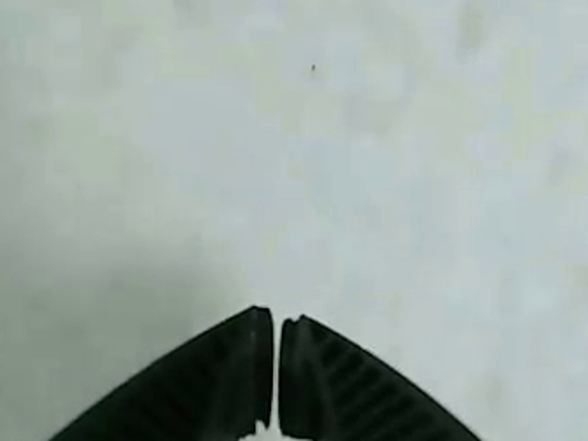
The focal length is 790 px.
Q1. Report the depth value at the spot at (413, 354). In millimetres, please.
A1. Its depth is about 161 millimetres.

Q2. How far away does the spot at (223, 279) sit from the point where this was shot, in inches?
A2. Looks like 7 inches.

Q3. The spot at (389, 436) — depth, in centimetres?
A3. I'd say 10 centimetres.

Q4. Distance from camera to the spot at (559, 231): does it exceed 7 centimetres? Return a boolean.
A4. True

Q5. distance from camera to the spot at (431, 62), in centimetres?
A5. It's 17 centimetres away.

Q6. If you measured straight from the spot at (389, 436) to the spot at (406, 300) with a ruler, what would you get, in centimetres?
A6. Close to 6 centimetres.

